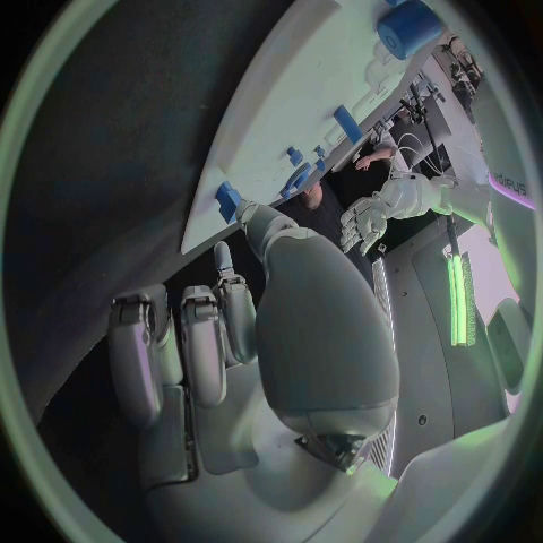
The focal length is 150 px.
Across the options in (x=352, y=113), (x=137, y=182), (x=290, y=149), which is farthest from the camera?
(x=352, y=113)

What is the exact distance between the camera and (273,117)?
74 mm

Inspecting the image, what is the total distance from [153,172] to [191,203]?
5.5 centimetres

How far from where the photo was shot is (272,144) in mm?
101

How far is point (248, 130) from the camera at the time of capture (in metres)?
0.07

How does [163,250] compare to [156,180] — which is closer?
[156,180]

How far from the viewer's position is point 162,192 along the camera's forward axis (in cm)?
8.3

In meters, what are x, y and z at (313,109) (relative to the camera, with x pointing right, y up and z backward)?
(0.037, 0.105, -0.093)

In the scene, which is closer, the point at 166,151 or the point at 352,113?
the point at 166,151

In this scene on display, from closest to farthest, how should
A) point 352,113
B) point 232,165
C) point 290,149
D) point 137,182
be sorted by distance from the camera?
point 137,182
point 232,165
point 290,149
point 352,113

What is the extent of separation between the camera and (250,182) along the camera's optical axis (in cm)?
16.4

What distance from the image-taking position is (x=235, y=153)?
81mm

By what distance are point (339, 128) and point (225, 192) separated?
0.22 metres

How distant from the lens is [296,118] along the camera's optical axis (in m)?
0.09

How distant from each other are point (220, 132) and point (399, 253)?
3.35m

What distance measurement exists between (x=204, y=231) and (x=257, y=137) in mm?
119

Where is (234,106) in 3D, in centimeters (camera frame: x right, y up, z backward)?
(-1.8, 7.2, -6.4)

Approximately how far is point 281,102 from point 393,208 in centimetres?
37.7

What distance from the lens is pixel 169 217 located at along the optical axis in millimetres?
108

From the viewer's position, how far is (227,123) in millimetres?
71

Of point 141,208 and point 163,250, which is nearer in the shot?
point 141,208

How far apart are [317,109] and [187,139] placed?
0.10 metres

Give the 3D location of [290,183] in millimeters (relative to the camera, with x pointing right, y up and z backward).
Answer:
(44, 136, -277)
